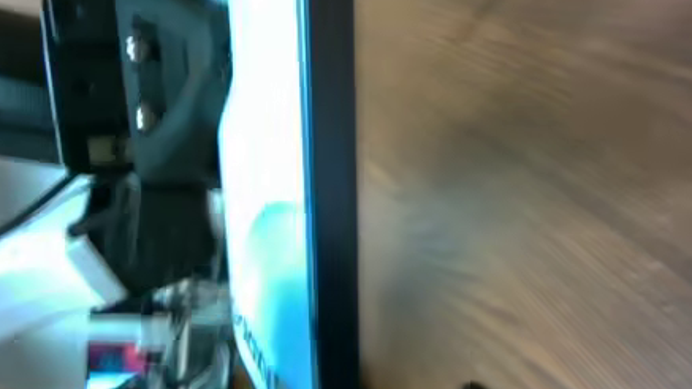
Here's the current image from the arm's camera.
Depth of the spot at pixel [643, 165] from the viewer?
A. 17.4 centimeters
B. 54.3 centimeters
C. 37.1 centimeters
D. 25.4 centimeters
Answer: D. 25.4 centimeters
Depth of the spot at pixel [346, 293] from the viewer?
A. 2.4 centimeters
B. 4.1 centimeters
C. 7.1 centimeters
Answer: C. 7.1 centimeters
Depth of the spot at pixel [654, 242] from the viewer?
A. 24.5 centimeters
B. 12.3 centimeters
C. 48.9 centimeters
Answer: A. 24.5 centimeters
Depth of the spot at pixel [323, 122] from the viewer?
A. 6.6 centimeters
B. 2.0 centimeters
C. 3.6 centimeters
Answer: A. 6.6 centimeters
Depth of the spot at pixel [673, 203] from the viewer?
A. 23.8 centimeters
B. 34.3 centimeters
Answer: A. 23.8 centimeters
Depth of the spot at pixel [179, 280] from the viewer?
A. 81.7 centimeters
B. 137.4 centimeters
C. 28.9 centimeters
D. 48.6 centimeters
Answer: C. 28.9 centimeters
